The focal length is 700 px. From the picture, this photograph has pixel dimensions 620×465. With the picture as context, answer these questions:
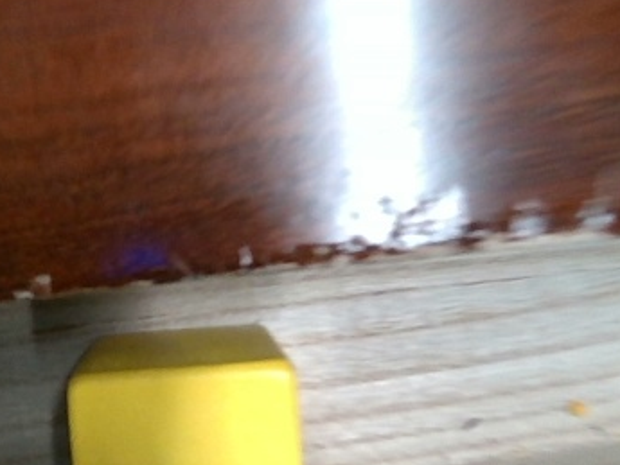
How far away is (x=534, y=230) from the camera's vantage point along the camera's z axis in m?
0.109

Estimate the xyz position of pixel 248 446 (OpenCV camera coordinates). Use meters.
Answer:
(-0.013, 0.046, 0.146)

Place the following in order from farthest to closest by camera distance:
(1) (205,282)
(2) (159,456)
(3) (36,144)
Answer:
(1) (205,282), (2) (159,456), (3) (36,144)

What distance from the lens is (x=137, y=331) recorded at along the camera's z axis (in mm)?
182

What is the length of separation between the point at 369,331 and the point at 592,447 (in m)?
0.073

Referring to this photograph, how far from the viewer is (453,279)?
196 mm

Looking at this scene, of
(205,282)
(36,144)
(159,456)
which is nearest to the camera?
(36,144)

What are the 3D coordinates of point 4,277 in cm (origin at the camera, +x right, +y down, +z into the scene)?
(-4.3, 0.6, 9.4)

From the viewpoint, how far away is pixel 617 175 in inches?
4.38

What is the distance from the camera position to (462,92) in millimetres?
106

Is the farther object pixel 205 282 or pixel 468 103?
pixel 205 282

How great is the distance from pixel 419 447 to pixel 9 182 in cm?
14.1

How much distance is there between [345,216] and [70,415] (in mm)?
77

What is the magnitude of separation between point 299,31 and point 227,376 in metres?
0.076

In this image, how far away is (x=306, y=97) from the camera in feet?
0.332

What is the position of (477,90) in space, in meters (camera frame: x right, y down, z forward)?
(0.024, -0.020, 0.106)

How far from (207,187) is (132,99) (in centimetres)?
1.6

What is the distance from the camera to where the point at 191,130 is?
9.8 cm

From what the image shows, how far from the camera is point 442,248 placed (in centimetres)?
10.6

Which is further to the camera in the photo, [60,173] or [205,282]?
[205,282]

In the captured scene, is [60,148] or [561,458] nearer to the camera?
[60,148]

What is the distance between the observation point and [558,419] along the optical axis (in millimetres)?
201
